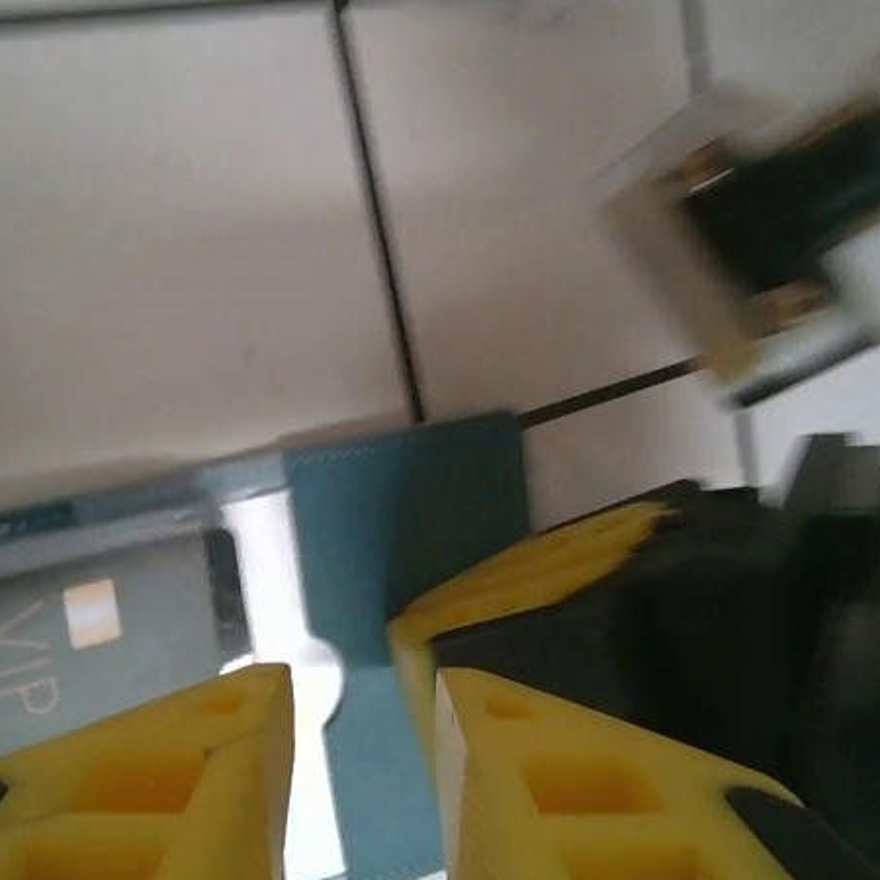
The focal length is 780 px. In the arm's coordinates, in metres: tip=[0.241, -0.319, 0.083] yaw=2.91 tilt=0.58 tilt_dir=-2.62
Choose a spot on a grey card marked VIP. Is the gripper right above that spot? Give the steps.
Grey card marked VIP: pixel (65, 632)
Spot straight below the gripper: (225, 574)
Offset right in the picture ≈ -0.030 m
Offset up in the picture ≈ -0.008 m
Picture right, in the arm's axes = (cos(yaw), sin(yaw)) = (cos(2.91), sin(2.91)) = (-0.973, 0.230)
Picture up, in the arm's axes = (-sin(yaw), cos(yaw)) = (-0.230, -0.973)
Move = offset right * picture right + offset up * picture up = -0.030 * (-0.973, 0.230) + (-0.008) * (-0.230, -0.973) = (0.031, 0.001) m
Goal = tip + move = (0.241, -0.319) + (0.031, 0.001) = (0.272, -0.318) m
Distance to move = sqrt(0.031^2 + 0.001^2) = 0.031 m
Lined up (within 0.02 m)? 0.031 >= 0.02, so no
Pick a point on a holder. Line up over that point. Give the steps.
Holder: pixel (407, 495)
Spot straight below the gripper: (225, 574)
Offset right in the picture ≈ 0.045 m
Offset up in the picture ≈ 0.011 m
Picture right, in the arm's axes = (cos(yaw), sin(yaw)) = (cos(2.91), sin(2.91)) = (-0.973, 0.230)
Picture up, in the arm's axes = (-sin(yaw), cos(yaw)) = (-0.230, -0.973)
Move = offset right * picture right + offset up * picture up = 0.045 * (-0.973, 0.230) + 0.011 * (-0.230, -0.973) = (-0.046, 0.000) m
Goal = tip + move = (0.241, -0.319) + (-0.046, 0.000) = (0.195, -0.319) m
Distance to move = sqrt((-0.046)^2 + 0.000^2) = 0.046 m
Already lined up (within 0.02 m)? 0.046 >= 0.02, so no
